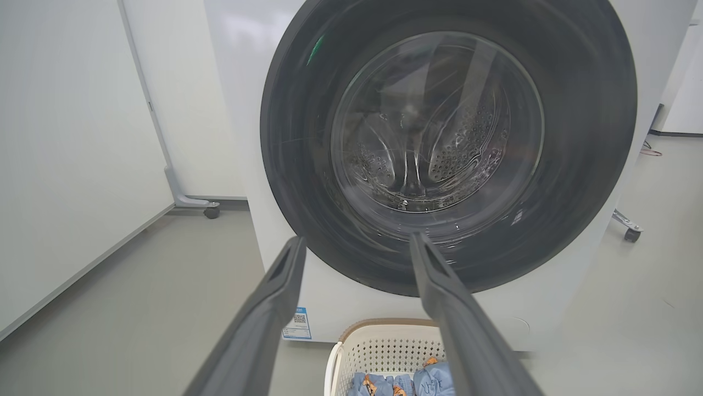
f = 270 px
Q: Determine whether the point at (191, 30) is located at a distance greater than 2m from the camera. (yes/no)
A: No.
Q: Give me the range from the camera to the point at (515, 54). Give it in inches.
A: Roughly 12.3in.
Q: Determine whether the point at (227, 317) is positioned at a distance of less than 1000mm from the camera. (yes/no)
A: Yes.
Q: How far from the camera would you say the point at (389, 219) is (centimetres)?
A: Roughly 47.2cm.
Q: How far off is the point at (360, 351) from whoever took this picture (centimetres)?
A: Roughly 52.9cm.
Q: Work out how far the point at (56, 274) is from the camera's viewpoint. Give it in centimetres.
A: Roughly 70.2cm.
